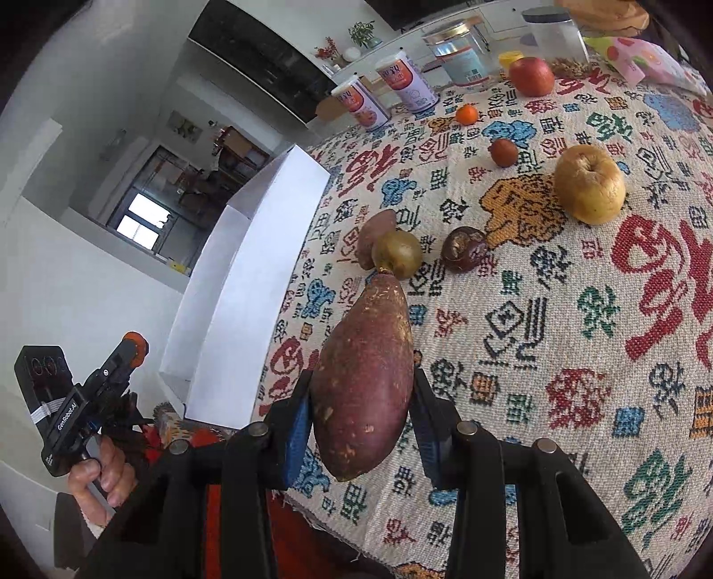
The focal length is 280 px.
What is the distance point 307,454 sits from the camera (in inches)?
10.29

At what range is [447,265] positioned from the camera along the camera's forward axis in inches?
9.13

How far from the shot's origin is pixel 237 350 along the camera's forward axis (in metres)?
0.352

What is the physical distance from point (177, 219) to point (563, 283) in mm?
5869

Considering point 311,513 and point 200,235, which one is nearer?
point 311,513

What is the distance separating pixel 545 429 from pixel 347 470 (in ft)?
0.467

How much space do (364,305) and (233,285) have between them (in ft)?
0.977

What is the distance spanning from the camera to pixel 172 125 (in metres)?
3.366

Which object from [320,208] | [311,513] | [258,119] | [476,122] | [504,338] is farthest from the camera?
[258,119]

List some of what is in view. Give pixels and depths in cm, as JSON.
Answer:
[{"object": "dark wrinkled fruit", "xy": [464, 250], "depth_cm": 21.8}, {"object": "mandarin", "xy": [467, 114], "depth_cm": 29.3}, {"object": "long purple-brown sweet potato", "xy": [363, 379], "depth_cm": 8.8}, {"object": "green-brown fruit", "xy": [397, 254], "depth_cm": 24.2}, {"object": "box wall", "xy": [250, 250], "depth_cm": 37.3}, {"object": "small red-brown fruit", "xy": [504, 152], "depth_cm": 22.3}]

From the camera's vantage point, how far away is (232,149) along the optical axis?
341.8 centimetres

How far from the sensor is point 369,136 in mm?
481

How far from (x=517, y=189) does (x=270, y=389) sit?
383 millimetres

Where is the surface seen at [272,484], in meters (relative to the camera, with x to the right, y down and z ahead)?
(-0.024, 0.048, 0.060)

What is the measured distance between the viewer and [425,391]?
0.095 metres

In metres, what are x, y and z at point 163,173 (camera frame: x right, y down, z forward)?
(-3.943, -2.660, 3.977)

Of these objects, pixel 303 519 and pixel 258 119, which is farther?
pixel 258 119

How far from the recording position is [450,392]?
0.647 ft
